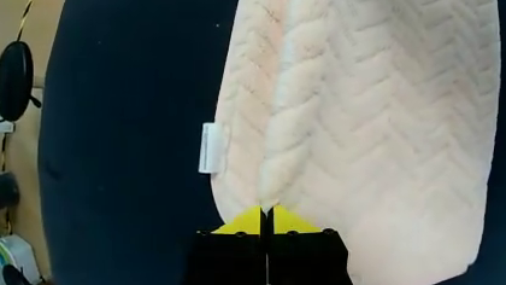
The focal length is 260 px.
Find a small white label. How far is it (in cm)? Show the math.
Position in the image: (212, 147)
Edges: (208, 173), (210, 122)
Size in pixels = √((210 − 208)² + (173 − 122)²) = 51 px
True size ≈ 3.2 cm
Distance from the camera = focal length × true size / size in pixels = 260 × 3.2 / 51 = 16.3 cm
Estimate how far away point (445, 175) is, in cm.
12.9
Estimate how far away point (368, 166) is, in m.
0.137
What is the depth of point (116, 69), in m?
0.161
